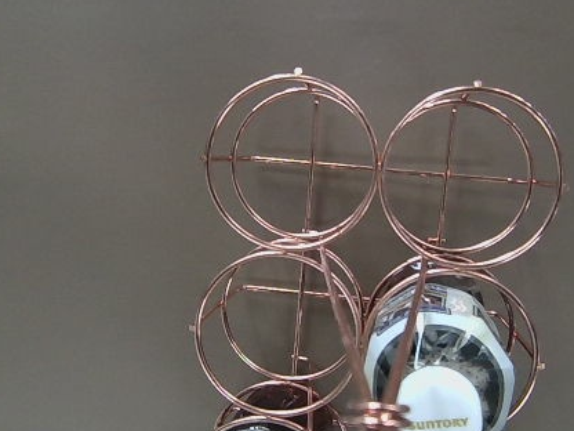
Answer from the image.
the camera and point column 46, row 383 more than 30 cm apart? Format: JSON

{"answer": true}

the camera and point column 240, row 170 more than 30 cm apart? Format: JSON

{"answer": true}

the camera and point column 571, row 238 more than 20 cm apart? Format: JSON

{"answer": true}

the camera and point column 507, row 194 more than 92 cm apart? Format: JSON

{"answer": false}

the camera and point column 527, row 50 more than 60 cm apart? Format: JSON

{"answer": false}

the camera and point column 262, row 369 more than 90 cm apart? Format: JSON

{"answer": false}

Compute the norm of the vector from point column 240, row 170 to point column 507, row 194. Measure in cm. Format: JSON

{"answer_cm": 17.9}

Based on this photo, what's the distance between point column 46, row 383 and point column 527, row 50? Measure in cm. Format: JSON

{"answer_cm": 40.5}

